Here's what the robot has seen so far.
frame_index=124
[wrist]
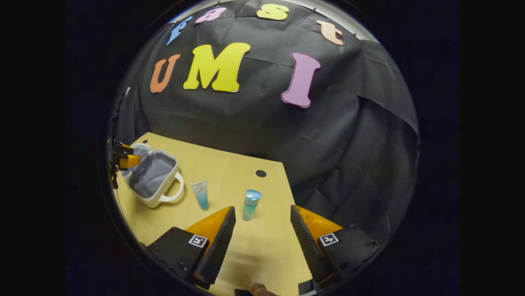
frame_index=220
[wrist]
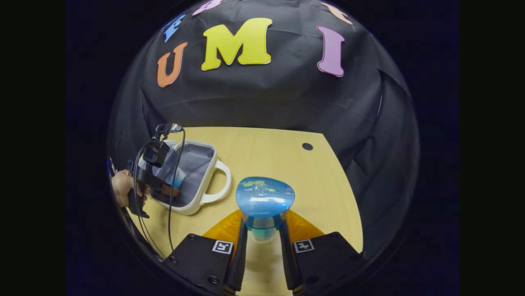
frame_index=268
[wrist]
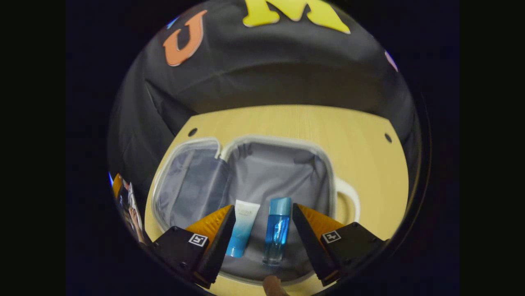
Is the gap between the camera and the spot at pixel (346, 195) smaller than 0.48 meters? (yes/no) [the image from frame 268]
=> yes
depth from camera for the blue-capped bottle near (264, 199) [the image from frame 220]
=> 0.085 meters
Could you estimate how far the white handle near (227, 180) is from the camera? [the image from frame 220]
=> 0.406 meters
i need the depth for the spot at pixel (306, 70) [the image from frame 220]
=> 0.461 meters
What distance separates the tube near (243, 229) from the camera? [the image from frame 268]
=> 0.218 meters
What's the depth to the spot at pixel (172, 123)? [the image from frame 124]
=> 0.671 meters
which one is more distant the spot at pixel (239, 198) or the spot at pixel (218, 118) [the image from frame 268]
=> the spot at pixel (218, 118)
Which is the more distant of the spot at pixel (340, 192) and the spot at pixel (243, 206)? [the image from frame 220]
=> the spot at pixel (340, 192)
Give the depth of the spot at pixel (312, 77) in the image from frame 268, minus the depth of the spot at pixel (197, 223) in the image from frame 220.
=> 0.073 meters
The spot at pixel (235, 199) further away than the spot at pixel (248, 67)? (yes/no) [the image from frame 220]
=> no
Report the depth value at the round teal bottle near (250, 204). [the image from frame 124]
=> 0.347 meters
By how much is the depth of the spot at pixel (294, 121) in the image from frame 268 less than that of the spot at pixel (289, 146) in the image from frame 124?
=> 0.378 meters
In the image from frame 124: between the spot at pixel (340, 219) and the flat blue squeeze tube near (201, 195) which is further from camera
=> the spot at pixel (340, 219)
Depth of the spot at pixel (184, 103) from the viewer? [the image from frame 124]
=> 0.613 meters
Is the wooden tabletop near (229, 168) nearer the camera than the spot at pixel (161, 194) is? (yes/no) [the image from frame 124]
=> no
